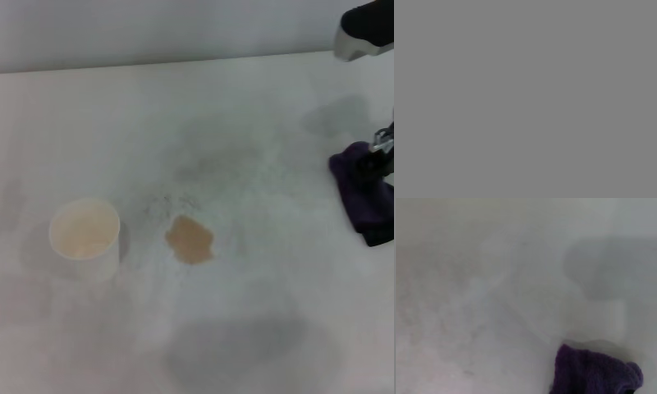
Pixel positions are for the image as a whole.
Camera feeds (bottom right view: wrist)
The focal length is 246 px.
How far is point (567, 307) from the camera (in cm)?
21.3
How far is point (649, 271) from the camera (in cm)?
22.4
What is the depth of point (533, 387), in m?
0.199
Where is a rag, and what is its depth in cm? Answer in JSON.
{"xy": [596, 371], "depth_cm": 19.1}
